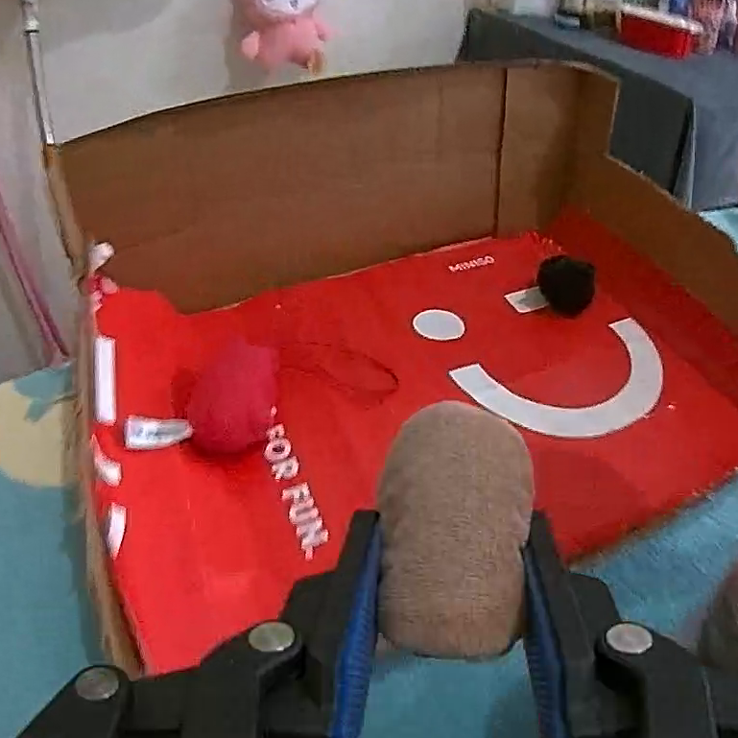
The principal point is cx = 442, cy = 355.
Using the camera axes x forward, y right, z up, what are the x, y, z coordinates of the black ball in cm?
37.2, 7.7, 6.1
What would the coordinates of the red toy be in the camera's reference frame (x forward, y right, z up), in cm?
27.4, -10.6, -1.0
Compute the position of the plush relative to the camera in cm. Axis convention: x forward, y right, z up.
10.2, 0.1, -2.8
